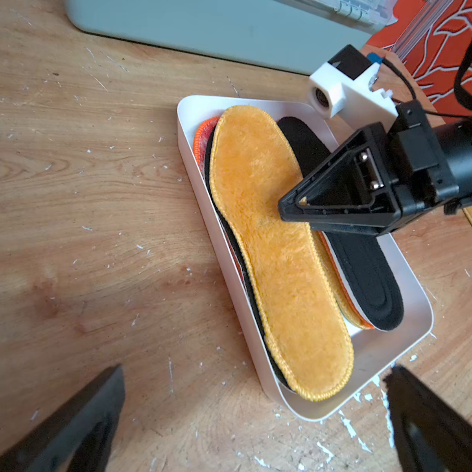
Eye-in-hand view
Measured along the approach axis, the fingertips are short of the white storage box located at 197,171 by 6 inches.
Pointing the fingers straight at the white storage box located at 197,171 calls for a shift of 2 inches left and 1 inch up.
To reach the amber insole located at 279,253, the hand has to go right.
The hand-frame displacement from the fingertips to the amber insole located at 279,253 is 1 inch right, 1 inch down and 5 inches forward.
